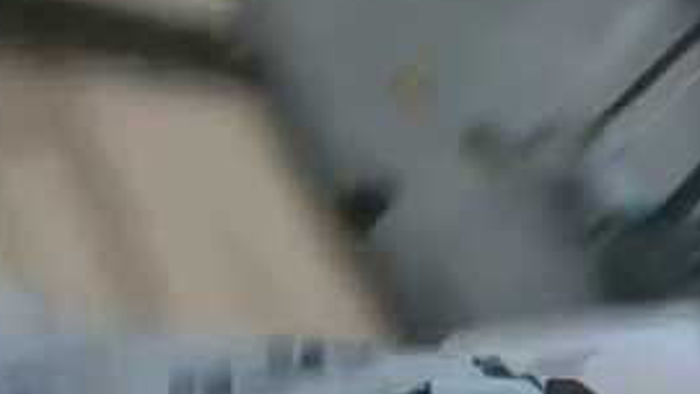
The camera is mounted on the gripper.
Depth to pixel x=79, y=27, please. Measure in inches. 26.9 inches.
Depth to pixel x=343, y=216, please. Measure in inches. 28.4 inches.
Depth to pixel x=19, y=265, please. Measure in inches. 19.8 inches.
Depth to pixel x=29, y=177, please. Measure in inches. 21.7 inches.
